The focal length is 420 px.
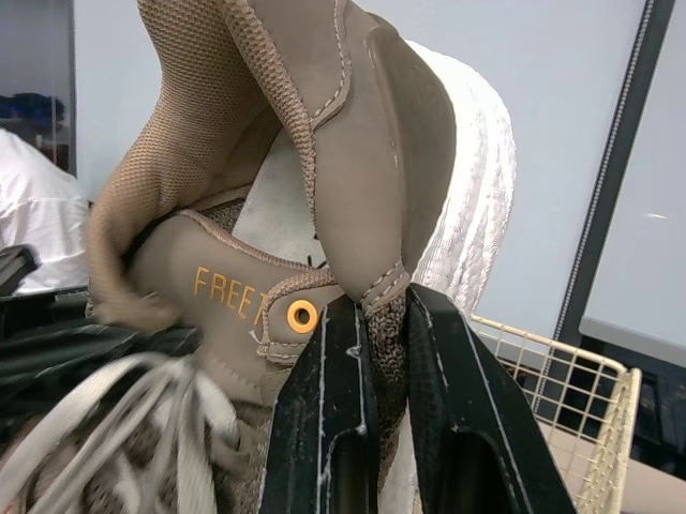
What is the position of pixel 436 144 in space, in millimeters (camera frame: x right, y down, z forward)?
(25, -31, 111)

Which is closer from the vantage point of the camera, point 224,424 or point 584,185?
point 224,424

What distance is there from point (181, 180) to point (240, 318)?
1.89 inches

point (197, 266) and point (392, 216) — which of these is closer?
point (392, 216)

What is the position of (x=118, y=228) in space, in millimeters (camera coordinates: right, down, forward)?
(-70, -10, 130)

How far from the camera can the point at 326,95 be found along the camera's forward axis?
85mm

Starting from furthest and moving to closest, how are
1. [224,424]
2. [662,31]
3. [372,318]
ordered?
[662,31]
[224,424]
[372,318]

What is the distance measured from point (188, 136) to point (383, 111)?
0.191ft

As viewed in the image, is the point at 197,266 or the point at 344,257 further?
the point at 197,266

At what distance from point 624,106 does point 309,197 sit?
66.6cm

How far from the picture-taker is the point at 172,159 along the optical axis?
122 millimetres

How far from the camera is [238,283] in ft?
0.382

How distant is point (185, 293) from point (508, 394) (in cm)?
10.0

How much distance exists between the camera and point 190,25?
8.9 cm

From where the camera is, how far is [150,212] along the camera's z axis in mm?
131

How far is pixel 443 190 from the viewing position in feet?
0.364

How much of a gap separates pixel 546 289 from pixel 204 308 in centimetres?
66.0

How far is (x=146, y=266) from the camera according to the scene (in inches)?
5.41

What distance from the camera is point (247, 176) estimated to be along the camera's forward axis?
0.140m

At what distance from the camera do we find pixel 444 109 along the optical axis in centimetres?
11.7

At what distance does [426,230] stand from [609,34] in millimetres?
667

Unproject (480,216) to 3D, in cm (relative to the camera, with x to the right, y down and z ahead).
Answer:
(4.2, -1.3, 12.7)

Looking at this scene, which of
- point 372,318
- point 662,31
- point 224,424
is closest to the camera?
point 372,318
